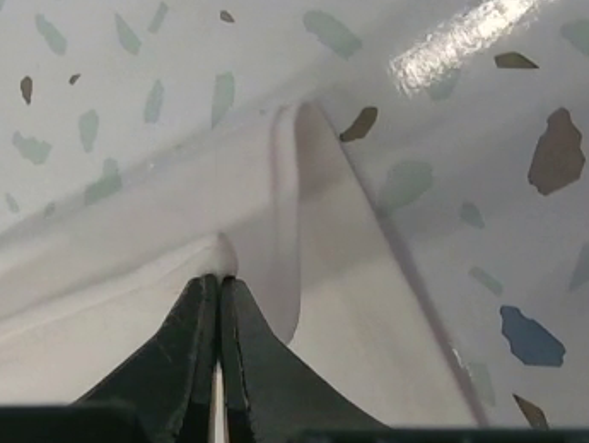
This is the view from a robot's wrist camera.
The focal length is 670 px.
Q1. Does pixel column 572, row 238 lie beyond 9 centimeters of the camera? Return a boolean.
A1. True

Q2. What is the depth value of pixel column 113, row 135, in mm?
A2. I'd say 236 millimeters.

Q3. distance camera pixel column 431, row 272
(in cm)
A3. Depth: 21 centimeters.

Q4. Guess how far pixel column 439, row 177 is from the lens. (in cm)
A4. The depth is 20 centimeters.

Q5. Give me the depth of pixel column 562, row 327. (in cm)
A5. That's 20 centimeters.

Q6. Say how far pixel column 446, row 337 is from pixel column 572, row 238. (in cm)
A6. Roughly 5 centimeters in a straight line.

